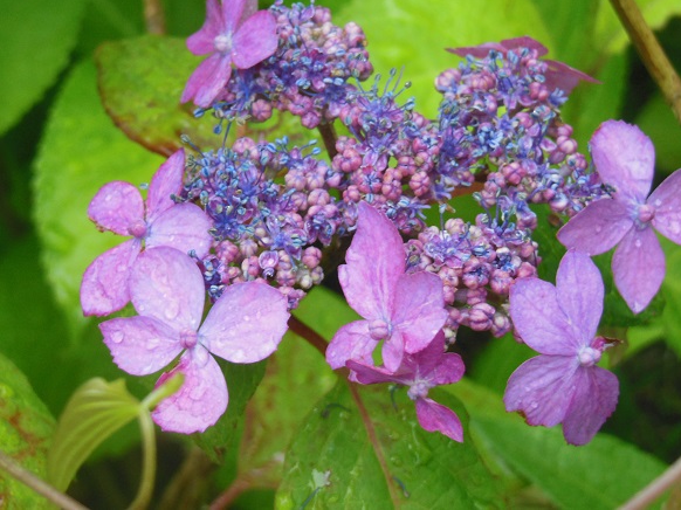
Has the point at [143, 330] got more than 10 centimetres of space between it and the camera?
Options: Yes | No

Yes

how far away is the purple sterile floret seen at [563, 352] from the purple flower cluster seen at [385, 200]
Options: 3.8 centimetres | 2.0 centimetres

3.8 centimetres

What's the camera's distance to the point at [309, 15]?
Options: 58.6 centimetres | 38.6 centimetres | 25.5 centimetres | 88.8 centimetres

25.5 centimetres

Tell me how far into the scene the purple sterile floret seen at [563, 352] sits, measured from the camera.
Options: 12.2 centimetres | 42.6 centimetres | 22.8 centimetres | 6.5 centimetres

22.8 centimetres

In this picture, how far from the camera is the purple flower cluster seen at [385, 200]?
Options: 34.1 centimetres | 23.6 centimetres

23.6 centimetres

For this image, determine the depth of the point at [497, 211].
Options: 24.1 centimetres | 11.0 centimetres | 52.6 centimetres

24.1 centimetres

